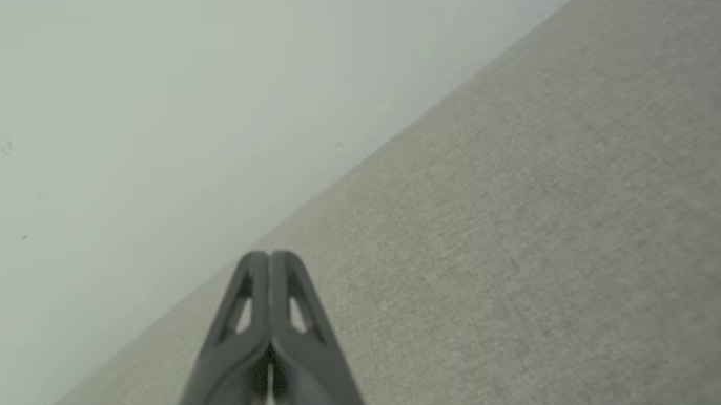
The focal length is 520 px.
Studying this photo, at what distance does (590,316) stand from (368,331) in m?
0.112

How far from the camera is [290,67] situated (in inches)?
22.91

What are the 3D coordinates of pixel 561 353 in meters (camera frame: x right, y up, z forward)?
(0.076, -0.058, 0.209)

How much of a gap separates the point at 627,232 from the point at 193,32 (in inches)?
18.70

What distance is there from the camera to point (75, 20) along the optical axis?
0.528 metres

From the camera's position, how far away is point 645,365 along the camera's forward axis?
18.9cm

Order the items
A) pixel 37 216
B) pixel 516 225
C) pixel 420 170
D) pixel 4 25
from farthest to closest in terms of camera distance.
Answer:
pixel 37 216 > pixel 4 25 > pixel 420 170 > pixel 516 225

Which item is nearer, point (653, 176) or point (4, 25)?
point (653, 176)

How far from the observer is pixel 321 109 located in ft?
1.995

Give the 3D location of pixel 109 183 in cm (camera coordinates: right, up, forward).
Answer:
(-32.1, 2.7, 62.0)

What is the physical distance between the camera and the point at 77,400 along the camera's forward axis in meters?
0.522

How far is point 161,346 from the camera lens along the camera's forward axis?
0.458 m

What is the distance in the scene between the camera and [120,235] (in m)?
0.657

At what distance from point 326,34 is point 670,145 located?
394 mm

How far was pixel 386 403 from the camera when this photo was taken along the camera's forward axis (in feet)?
0.787

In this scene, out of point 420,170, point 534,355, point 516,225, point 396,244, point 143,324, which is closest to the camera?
point 534,355

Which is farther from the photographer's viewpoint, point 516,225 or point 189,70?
point 189,70

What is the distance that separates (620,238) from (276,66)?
435 millimetres

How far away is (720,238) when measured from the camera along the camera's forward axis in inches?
8.12

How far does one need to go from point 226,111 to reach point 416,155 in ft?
0.947

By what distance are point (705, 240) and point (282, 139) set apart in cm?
47.3

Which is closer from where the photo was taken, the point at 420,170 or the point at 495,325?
the point at 495,325

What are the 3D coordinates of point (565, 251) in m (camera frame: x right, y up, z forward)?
(0.089, -0.022, 0.243)
